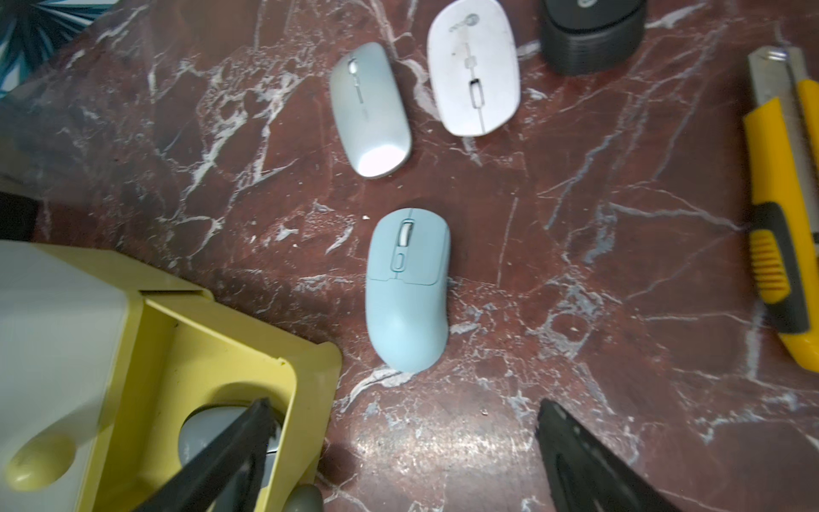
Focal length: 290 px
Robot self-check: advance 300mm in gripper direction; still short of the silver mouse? No.
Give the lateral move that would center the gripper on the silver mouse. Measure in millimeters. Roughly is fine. Relative to the jaws, the side-to-side position of the silver mouse is 27mm to the left.
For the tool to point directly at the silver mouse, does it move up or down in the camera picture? To aim directly at the silver mouse, the end effector must shift, in its own camera frame, up.
